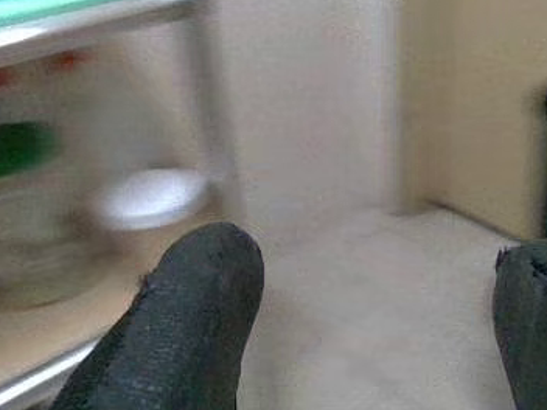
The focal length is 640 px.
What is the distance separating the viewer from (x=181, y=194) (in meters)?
0.757

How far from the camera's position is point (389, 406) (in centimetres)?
101.8

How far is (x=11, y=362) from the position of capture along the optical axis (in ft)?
2.334

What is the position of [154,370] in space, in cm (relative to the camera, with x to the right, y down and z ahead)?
(-1.2, 1.6, 6.4)

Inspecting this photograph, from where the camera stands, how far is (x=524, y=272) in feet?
0.271

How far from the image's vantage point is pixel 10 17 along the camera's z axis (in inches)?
22.49

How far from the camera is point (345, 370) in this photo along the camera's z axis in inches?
42.95

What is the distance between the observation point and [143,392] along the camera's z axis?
2.42 inches

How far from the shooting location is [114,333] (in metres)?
0.073

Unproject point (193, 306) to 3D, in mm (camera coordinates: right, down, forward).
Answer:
(-9, 11, 72)

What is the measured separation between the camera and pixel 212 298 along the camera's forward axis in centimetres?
7.5
